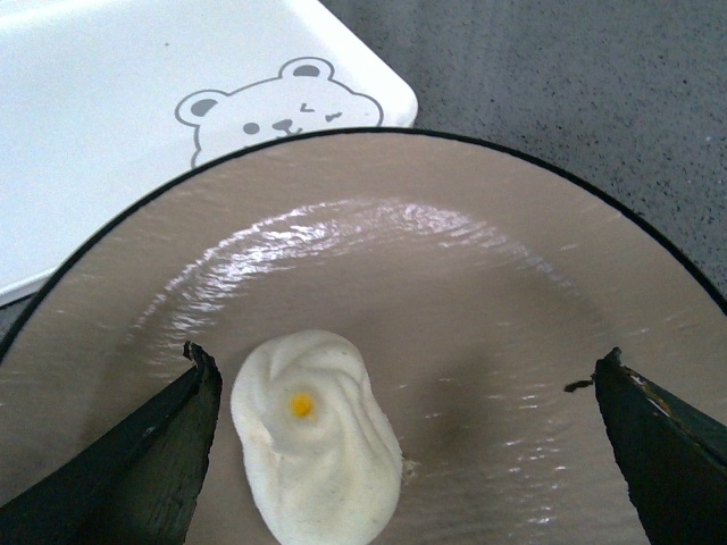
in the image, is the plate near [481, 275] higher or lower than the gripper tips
higher
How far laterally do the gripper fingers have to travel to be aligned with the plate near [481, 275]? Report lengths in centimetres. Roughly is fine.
right: 3 cm
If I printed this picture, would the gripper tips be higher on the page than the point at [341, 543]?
yes
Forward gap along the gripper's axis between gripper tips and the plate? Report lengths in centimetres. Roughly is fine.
around 7 cm
